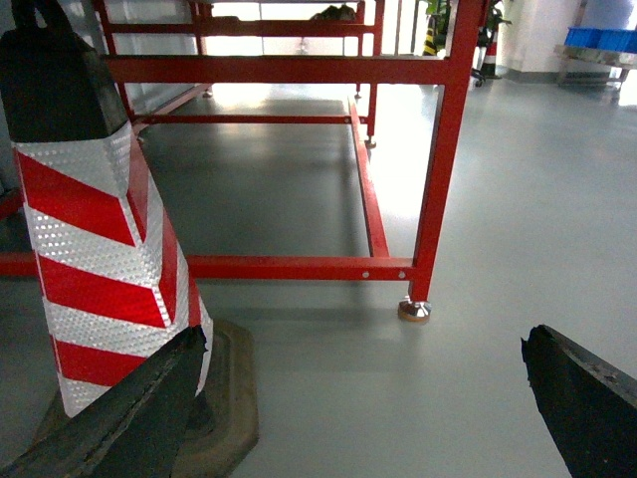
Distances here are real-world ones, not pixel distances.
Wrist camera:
Measured point to point, point (67, 215) and point (584, 430) are 0.533 m apart.
Of point (95, 271) and point (544, 330), the camera is closer to point (544, 330).
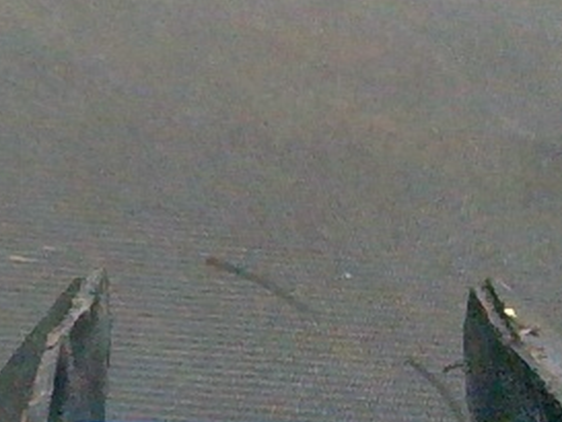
Measured point to point, point (68, 208) and point (71, 180) are 0.012 m apart.
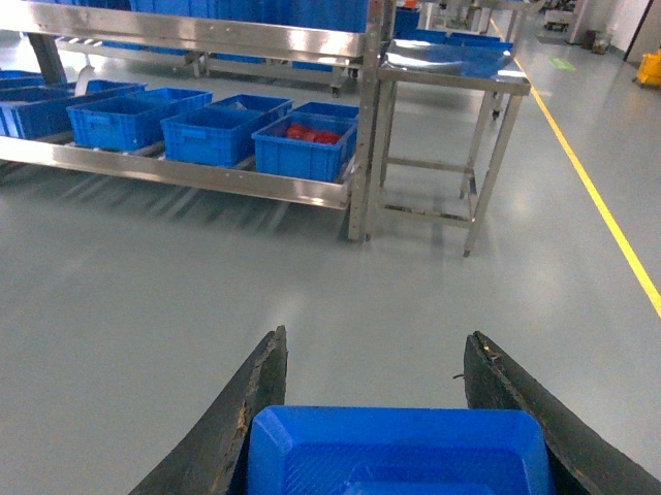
Measured point to point, point (49, 106) and point (232, 442) are 2.322 m apart.
